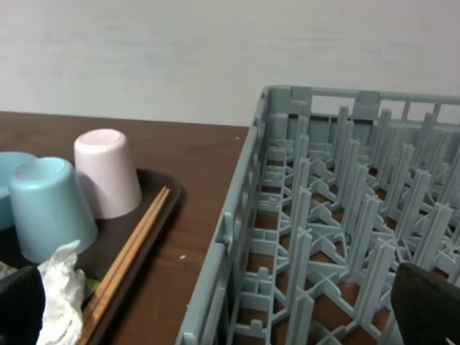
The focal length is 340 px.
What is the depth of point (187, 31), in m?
0.557
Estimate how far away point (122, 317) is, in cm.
27.8
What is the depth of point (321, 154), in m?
0.490
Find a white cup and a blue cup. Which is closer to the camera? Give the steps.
White cup: at (104, 162), depth: about 35.9 cm
Blue cup: at (50, 207), depth: about 31.0 cm
Compare the depths: 31.0 < 35.9
Closer to the camera: blue cup
